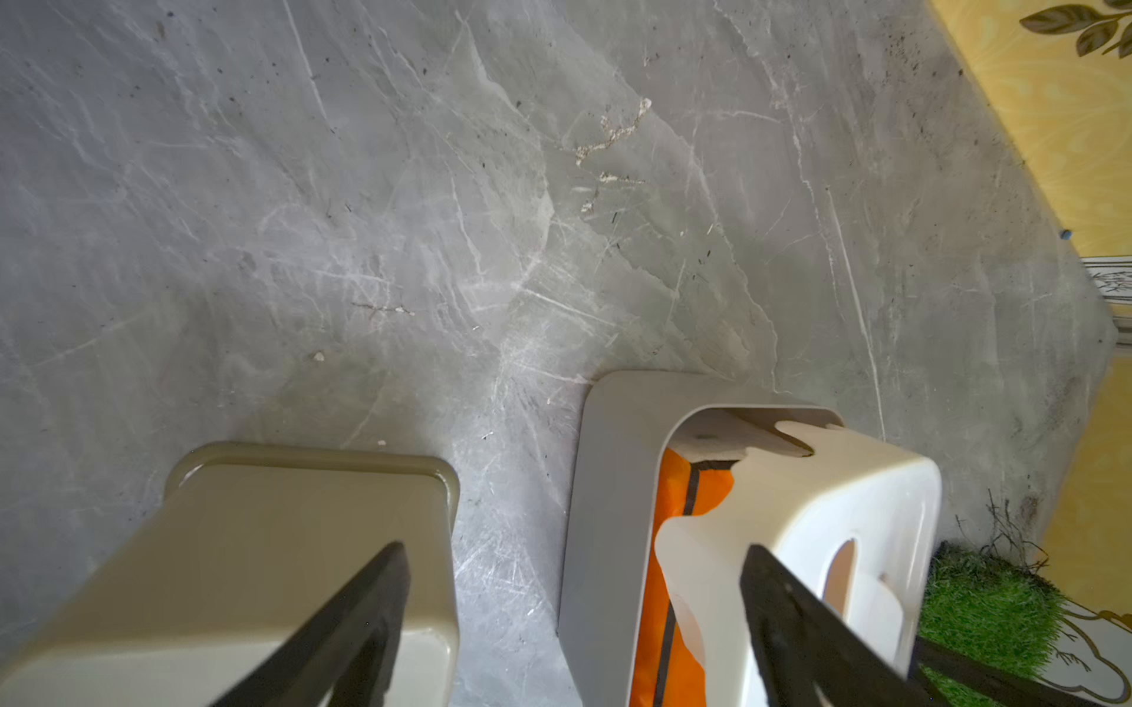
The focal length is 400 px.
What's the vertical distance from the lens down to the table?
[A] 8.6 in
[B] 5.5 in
[A]
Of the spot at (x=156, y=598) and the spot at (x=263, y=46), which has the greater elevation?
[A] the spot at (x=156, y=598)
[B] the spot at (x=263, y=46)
[A]
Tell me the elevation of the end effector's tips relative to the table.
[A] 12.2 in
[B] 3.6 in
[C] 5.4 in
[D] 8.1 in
[C]
